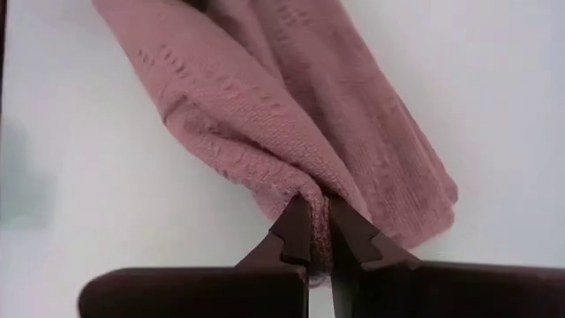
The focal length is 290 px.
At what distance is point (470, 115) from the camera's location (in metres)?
0.181

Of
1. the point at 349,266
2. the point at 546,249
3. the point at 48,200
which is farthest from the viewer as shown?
the point at 48,200

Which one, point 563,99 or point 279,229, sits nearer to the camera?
point 279,229

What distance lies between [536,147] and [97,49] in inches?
12.76

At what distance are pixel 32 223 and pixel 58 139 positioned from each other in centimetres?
6.9

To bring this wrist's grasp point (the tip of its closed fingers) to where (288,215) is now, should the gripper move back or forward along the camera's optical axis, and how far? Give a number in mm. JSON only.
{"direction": "back", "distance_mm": 24}

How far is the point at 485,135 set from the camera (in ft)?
0.584

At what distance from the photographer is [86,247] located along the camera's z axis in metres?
0.212

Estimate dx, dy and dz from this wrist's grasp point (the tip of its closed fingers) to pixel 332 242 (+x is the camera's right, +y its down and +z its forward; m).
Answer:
(0.004, 0.006, -0.025)

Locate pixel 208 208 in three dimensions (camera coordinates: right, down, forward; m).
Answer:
(-0.053, 0.034, 0.202)

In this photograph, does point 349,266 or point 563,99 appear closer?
point 349,266

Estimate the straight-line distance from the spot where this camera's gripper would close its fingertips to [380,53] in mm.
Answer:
133

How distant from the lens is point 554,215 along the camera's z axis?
163mm

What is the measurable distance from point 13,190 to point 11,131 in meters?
0.050

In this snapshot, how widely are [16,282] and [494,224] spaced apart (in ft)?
1.115

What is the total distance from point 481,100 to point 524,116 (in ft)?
0.086

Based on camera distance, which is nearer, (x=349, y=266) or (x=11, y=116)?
(x=349, y=266)

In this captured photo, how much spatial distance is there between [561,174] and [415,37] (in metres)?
0.121

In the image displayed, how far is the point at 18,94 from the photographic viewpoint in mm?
237

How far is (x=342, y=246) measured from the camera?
7.3 cm

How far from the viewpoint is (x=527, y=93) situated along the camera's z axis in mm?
177

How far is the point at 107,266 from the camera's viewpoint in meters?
0.208

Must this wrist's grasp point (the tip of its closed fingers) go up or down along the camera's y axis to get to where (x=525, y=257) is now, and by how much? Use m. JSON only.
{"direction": "down", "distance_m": 0.038}

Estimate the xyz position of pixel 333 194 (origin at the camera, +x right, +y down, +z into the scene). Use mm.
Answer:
(19, 13, 109)

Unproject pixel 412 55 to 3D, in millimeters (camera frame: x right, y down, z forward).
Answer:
(88, -71, 192)

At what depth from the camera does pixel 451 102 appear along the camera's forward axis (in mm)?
184

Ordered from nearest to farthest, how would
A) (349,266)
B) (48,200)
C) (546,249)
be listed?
(349,266)
(546,249)
(48,200)
